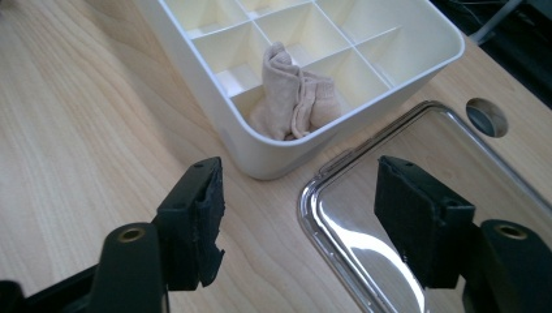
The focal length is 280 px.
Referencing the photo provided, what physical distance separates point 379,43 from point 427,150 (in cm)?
10.8

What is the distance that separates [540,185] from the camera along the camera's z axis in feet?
0.899

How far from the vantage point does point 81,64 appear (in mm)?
237

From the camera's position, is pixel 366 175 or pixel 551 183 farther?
pixel 551 183

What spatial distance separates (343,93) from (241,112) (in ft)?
0.348

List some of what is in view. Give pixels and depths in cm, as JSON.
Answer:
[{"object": "small beige rolled cloth", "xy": [296, 98], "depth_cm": 18.4}]

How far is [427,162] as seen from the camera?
258 millimetres

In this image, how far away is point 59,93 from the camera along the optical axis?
0.732 feet

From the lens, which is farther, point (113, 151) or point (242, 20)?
point (242, 20)

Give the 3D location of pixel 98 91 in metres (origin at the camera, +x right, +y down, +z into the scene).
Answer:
(-0.145, -0.053, 0.230)

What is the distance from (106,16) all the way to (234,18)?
4.94 inches

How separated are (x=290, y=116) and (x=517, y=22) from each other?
2051 mm

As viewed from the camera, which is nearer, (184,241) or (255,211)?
(184,241)

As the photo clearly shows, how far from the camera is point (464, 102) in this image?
0.301 metres

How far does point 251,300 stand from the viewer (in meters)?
0.187

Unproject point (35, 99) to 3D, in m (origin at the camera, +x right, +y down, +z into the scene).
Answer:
(-0.186, -0.044, 0.217)

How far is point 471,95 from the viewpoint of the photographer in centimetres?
30.8

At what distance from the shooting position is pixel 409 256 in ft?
0.266
